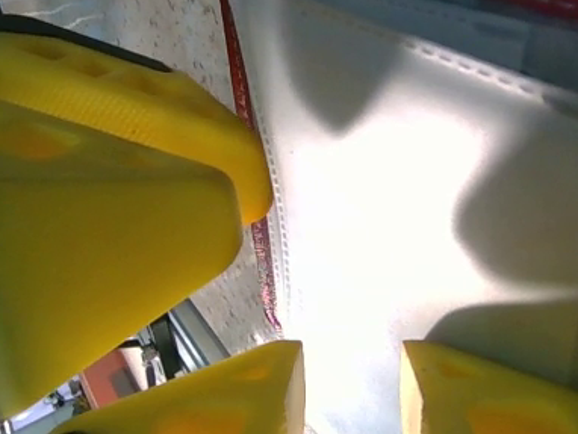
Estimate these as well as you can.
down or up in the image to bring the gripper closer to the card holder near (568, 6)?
up
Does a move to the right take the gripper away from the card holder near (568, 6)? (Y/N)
N
